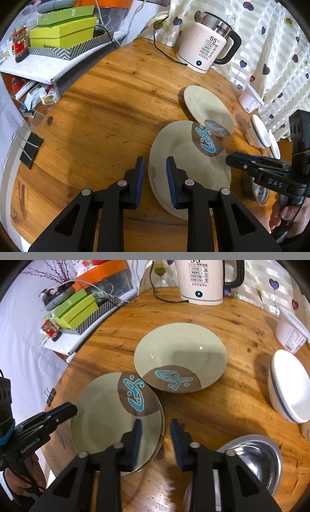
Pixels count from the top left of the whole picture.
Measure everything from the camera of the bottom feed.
Measured in 3D, the distance from pixel (x=235, y=389) to pixel (x=122, y=448) is 16.8 cm.
Given pixel (x=232, y=315) and pixel (x=235, y=389), the farther one from the lens is pixel (x=232, y=315).
From the lens, pixel (x=179, y=313) is about 25.2 cm away.
Relative to the camera, pixel (x=194, y=382) sits at a depth of 15.2 cm.
Pixel (x=129, y=446) has a depth from the camera of 7.8 cm.
Measured point to point, pixel (x=194, y=382) and pixel (x=129, y=446) are 11.4 cm apart.
The distance from the camera to pixel (x=149, y=400) is 14.7 cm.
